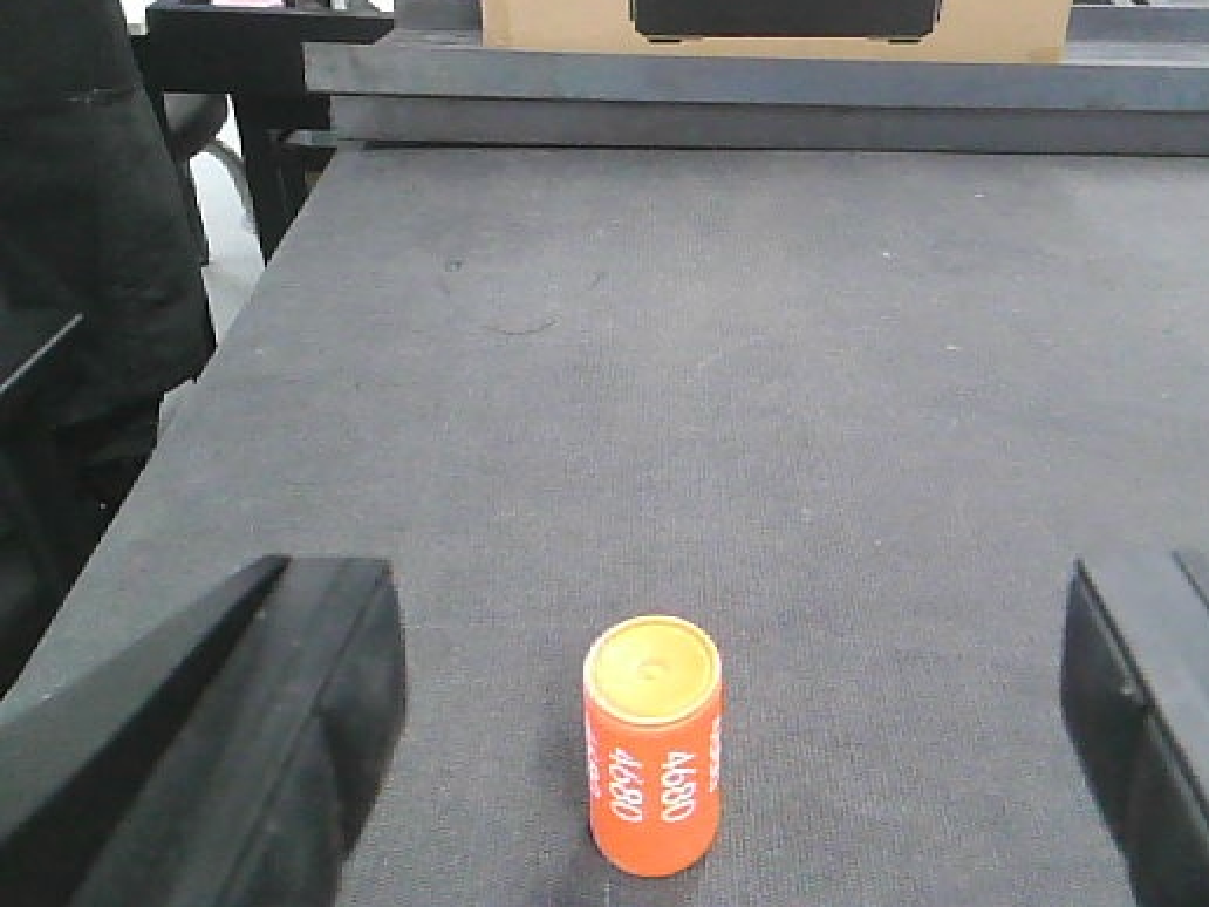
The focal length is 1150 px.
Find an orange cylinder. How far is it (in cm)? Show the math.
Location: (652, 676)
Endpoints: (586, 746), (720, 746)
Span in pixels = 720 − 586 = 134 px
Real span ≈ 4.3 cm
Distance from the camera = focal length × real span ÷ span in pixels = 1150 × 4.3 ÷ 134 = 36.9 cm
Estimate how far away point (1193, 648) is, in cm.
9.1
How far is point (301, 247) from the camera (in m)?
0.766
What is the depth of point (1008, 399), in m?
0.638
